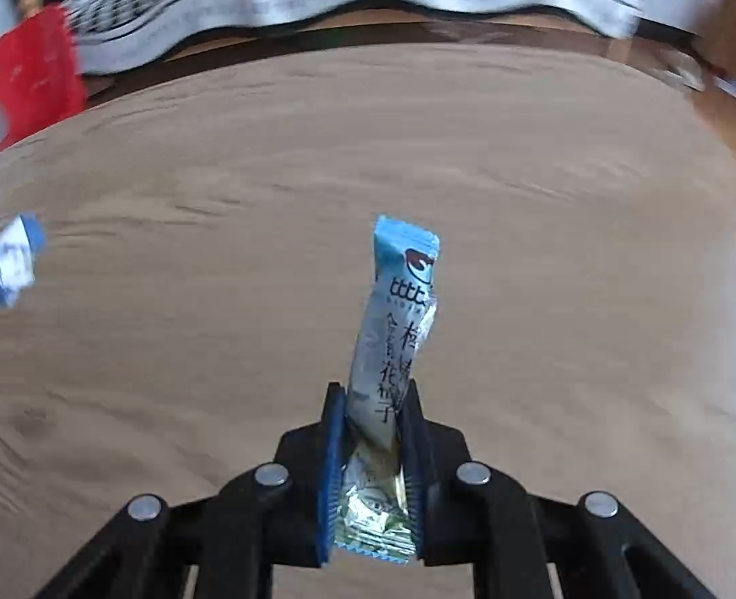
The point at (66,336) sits 20.4 cm from the camera.
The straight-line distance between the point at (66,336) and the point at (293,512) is 21.9 cm.
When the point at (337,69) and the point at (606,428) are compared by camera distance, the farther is the point at (337,69).
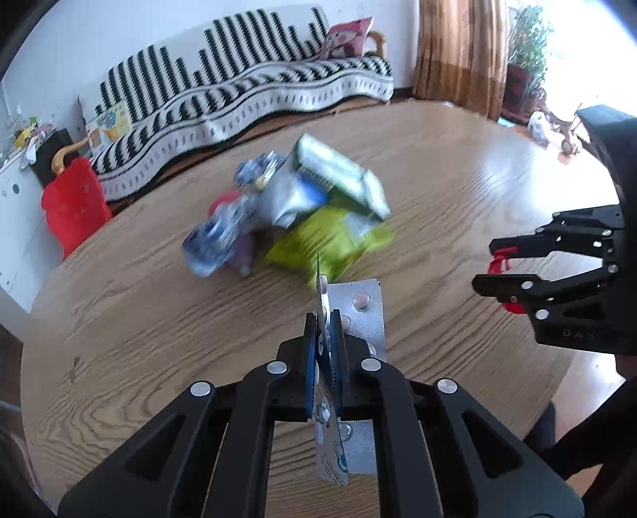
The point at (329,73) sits 81.5 cm from the camera.
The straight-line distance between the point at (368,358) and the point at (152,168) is 100.4 cm.
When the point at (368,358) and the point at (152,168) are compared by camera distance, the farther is the point at (152,168).
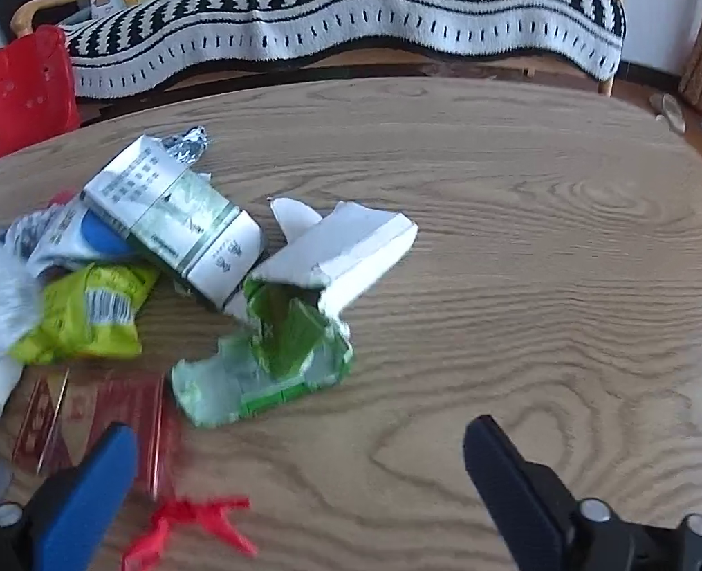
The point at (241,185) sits 30.4 cm from the camera.
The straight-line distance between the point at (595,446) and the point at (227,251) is 21.7 cm.
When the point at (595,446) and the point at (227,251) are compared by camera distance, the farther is the point at (227,251).
